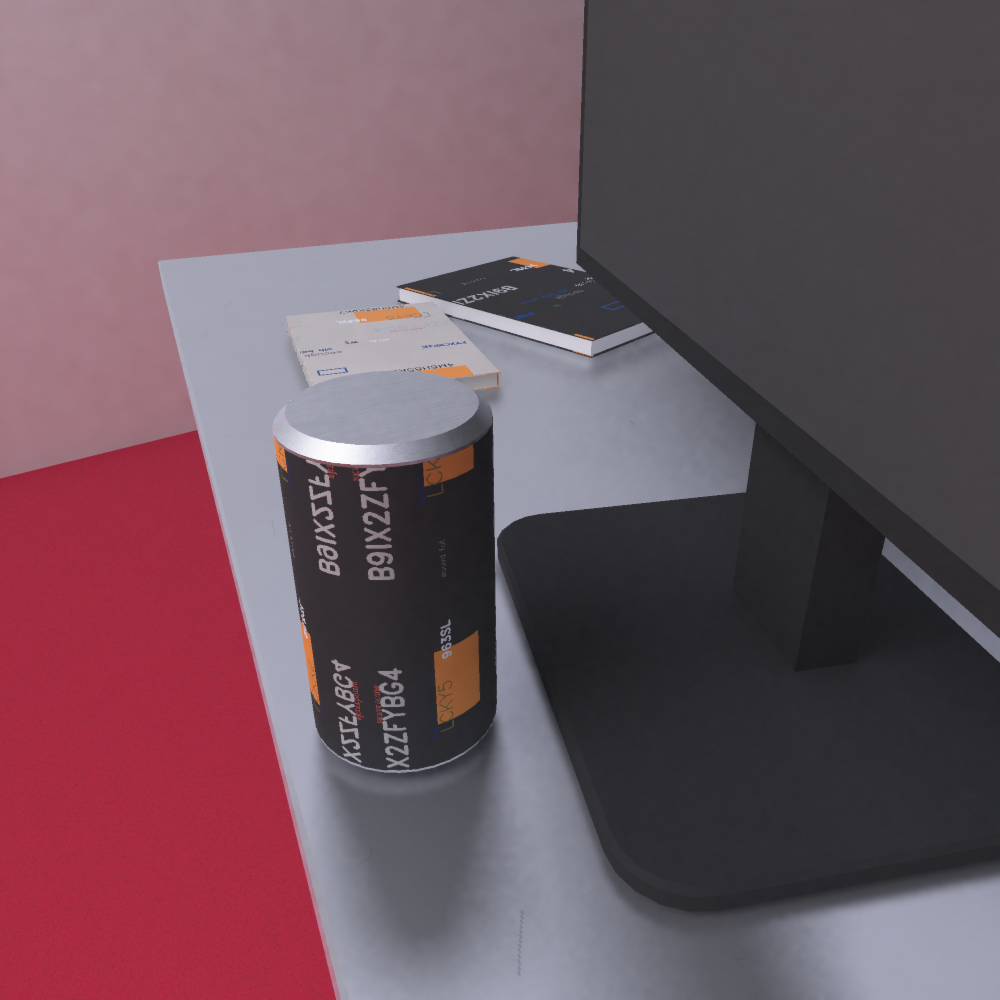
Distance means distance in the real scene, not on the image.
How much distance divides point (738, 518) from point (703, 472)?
70mm

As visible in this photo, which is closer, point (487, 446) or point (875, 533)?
point (487, 446)

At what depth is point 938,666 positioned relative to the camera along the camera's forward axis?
1.079 feet

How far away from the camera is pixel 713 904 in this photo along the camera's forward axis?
248mm

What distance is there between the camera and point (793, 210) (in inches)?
10.86

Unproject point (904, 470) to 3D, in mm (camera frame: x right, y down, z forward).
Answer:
(107, -8, 234)

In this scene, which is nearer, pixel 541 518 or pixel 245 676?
pixel 541 518

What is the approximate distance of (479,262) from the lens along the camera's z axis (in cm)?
92.5

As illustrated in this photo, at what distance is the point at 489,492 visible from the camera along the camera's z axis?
270 millimetres

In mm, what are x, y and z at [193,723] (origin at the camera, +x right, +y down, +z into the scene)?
(-540, 393, 1552)

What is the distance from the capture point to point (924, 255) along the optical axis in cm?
21.7

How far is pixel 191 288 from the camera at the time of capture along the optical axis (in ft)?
2.775

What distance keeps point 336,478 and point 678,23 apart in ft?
0.784

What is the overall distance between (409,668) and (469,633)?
0.022 metres

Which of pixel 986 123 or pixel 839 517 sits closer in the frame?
pixel 986 123

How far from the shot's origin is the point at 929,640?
343 mm

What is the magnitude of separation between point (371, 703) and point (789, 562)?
0.158 m

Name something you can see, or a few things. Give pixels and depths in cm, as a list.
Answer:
- can (393, 563): 25.4 cm
